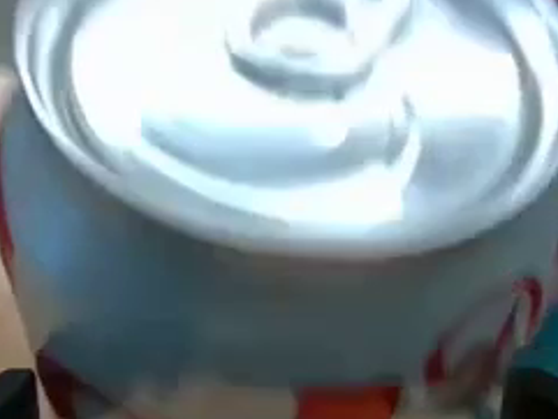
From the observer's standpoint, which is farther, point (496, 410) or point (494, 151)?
point (496, 410)

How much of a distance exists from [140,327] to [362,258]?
0.023m

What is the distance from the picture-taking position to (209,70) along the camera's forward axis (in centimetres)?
7.8

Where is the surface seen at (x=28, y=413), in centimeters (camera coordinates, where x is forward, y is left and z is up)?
(9.7, 3.3, -2.7)

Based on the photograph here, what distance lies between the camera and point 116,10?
0.270ft

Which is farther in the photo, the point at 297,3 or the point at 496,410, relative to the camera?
the point at 496,410

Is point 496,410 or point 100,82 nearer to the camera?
point 100,82

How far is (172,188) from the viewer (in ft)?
0.225

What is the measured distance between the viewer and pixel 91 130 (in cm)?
7.2

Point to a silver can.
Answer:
[285, 214]

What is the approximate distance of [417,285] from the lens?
0.072 meters

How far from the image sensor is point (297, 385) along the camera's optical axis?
0.073m

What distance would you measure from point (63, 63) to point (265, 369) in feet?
0.121

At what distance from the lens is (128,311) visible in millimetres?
72

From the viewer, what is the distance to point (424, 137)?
0.250 feet

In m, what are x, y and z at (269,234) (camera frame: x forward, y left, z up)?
(0.067, 0.001, -0.002)

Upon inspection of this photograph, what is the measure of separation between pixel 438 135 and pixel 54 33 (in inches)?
1.60
